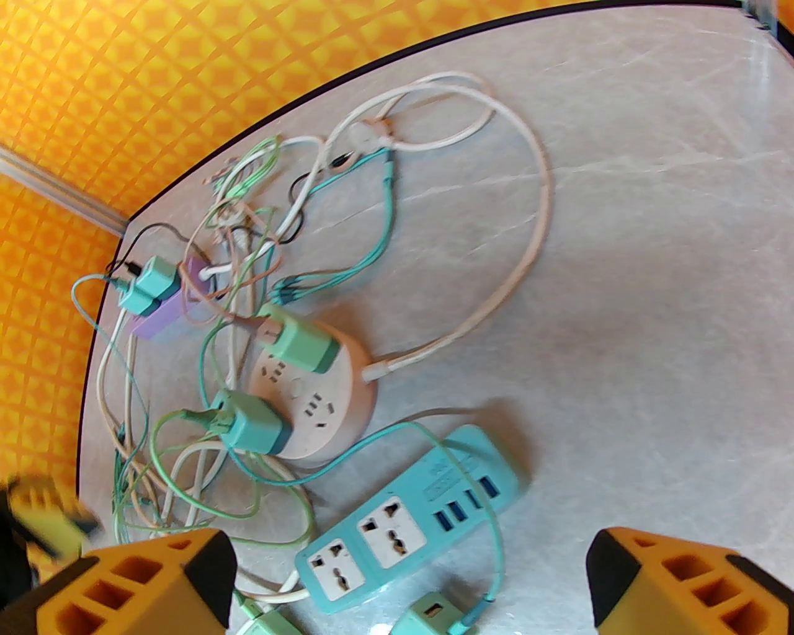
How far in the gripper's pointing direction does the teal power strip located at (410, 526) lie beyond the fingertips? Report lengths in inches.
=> 3.4 in
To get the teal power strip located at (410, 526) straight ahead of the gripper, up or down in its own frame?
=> down
